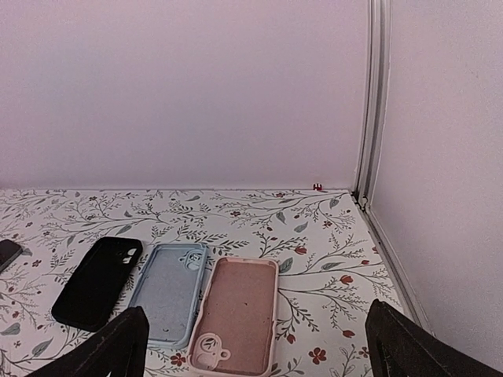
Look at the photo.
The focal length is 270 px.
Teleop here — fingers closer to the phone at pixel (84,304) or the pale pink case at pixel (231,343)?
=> the pale pink case
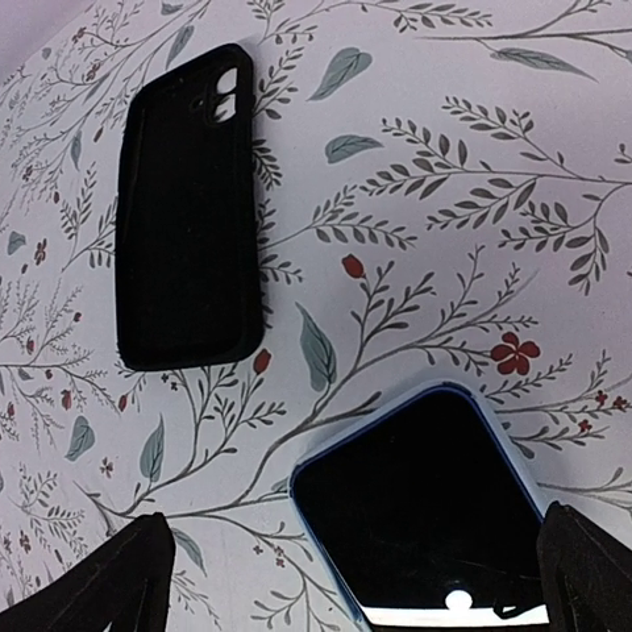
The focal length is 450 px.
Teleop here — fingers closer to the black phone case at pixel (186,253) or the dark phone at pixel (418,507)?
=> the dark phone
